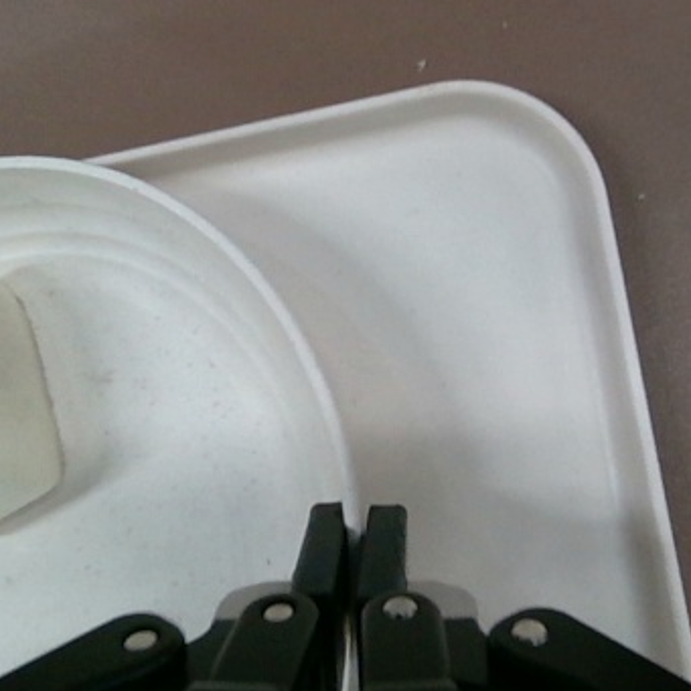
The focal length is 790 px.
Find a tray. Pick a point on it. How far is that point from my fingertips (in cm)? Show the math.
Where the fingertips would meet: pixel (358, 548), depth ≈ 16.4 cm
Tray: pixel (430, 227), depth ≈ 19.1 cm
Ahead = object depth - fingertip depth = 19.1 - 16.4 = 2.7 cm
Right of the fingertips ≈ 1.6 cm
Down from the fingertips ≈ -6.8 cm
Total distance = √(ahead² + right² + down²) = √(2.7² + 1.6² + (-6.8)²) = 7.5 cm
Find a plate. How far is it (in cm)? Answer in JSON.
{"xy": [199, 430], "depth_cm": 18.7}
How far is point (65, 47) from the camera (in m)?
0.227
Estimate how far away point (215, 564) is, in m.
0.182
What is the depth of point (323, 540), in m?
0.143
